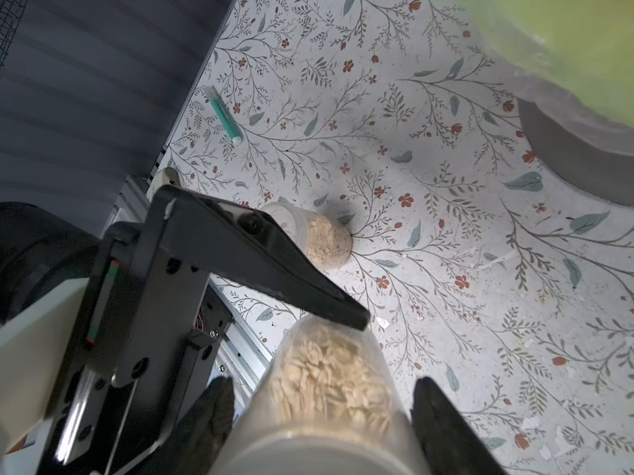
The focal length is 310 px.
Q1. Depth estimate for the surface at (59, 73), please. Report lengths in centimeters. A rough figure will do.
A1. 49

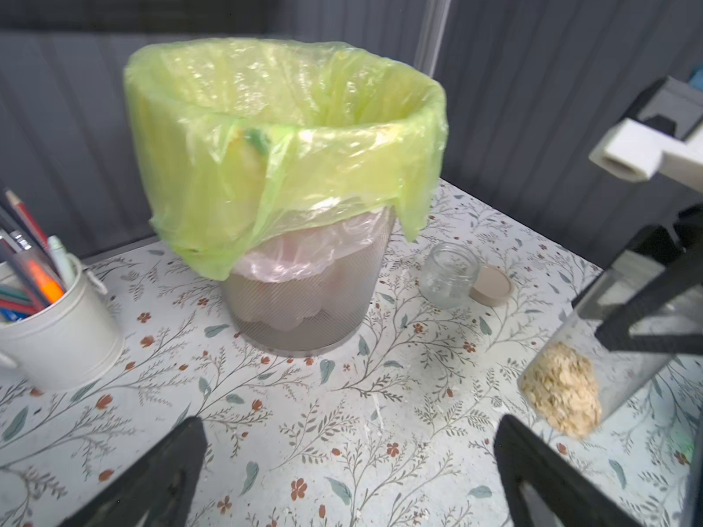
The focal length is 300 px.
Q2. Depth estimate for the yellow-green bag @ (287, 182), please. Report lengths in centimeters. A rough figure will do.
A2. 19

